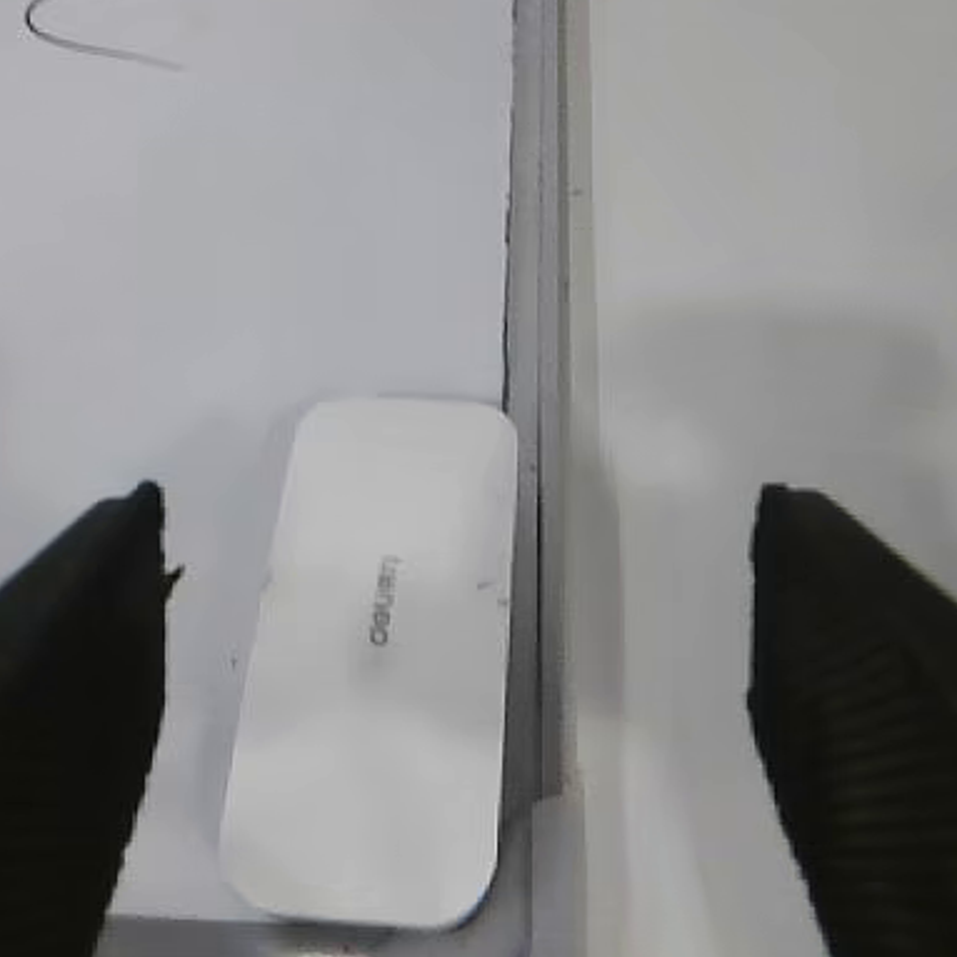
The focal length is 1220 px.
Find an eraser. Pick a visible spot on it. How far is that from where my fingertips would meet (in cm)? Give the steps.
Where the fingertips would meet: pixel (451, 574), depth ≈ 12.1 cm
Eraser: pixel (373, 660), depth ≈ 29.4 cm
Forward = object depth - fingertip depth = 29.4 - 12.1 = 17.3 cm
Right of the fingertips ≈ -2.0 cm
Down from the fingertips ≈ 5.7 cm
Distance = sqrt(forward^2 + right^2 + down^2) = sqrt(17.3^2 + (-2.0)^2 + 5.7^2) = 18.3 cm
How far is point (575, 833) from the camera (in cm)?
30.6
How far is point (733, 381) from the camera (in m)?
0.39
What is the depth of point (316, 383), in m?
0.39
